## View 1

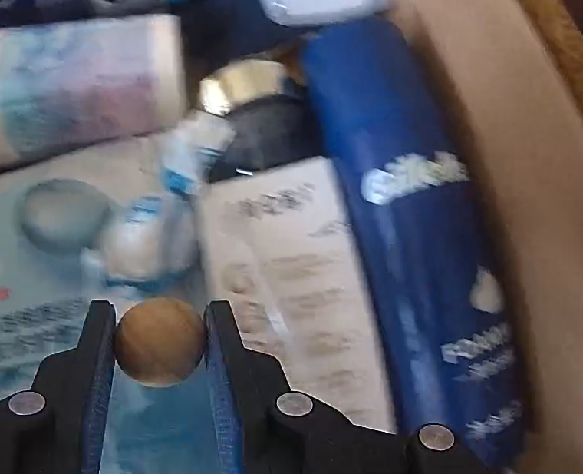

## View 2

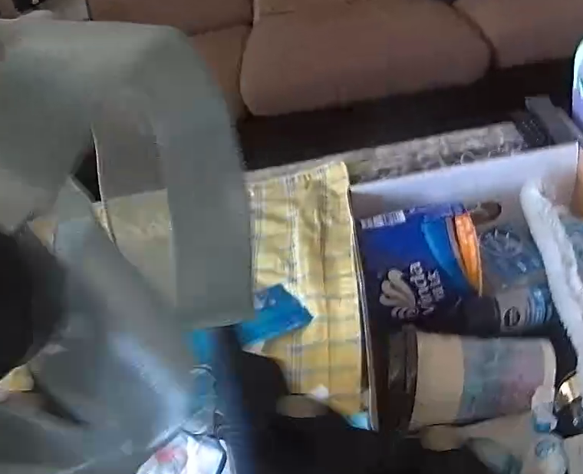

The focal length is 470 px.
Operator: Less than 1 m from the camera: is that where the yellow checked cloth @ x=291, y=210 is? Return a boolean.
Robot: True
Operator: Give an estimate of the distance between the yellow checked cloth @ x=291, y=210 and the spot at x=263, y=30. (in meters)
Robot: 0.875 m.
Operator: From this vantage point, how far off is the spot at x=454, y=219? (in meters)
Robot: 0.379 m.
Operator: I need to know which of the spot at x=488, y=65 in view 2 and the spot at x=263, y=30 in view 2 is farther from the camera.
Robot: The spot at x=263, y=30 in view 2.
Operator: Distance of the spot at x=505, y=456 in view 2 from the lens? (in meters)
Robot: 0.285 m.
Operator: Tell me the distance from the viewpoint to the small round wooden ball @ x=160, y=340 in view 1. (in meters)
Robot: 0.106 m.
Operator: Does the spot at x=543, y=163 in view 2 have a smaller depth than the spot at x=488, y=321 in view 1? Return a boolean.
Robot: False
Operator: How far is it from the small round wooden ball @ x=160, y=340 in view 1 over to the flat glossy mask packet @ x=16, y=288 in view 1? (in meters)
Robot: 0.102 m.
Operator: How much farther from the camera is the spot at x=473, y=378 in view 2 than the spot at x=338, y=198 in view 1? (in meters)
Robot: 0.130 m.
